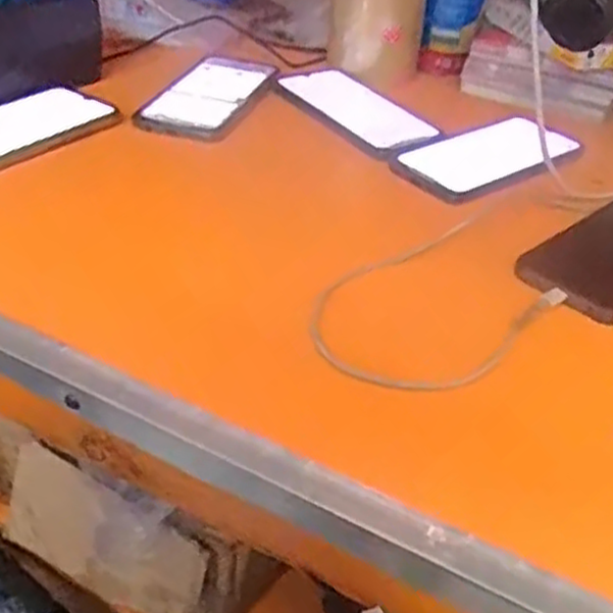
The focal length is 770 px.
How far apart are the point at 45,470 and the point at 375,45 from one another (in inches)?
22.93

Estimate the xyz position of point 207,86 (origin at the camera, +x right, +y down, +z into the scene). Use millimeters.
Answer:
(-96, -214, 749)

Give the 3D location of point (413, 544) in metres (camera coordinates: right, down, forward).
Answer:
(0.045, 0.100, 0.324)

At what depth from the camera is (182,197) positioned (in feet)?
2.478

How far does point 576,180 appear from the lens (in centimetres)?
62.9

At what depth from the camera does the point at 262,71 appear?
2.514 feet

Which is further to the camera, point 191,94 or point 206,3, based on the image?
point 206,3

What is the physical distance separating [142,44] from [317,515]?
2.060ft

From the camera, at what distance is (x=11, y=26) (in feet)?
2.163

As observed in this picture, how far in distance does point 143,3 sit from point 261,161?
274mm

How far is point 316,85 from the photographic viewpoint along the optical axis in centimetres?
78.3

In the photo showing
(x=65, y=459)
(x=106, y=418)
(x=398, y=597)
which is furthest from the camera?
(x=65, y=459)

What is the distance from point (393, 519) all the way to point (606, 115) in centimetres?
56.5

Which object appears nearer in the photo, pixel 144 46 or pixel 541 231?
pixel 541 231

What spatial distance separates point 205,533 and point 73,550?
0.560 feet

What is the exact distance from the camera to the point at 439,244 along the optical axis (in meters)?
0.514

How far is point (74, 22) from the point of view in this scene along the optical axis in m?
0.703

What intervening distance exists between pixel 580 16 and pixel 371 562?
375 millimetres

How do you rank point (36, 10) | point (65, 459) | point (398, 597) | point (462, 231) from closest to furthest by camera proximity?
point (398, 597) → point (462, 231) → point (36, 10) → point (65, 459)

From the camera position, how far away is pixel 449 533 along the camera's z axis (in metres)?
0.328

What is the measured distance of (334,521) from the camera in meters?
0.344

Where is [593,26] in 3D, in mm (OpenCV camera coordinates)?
(191, -187, 502)
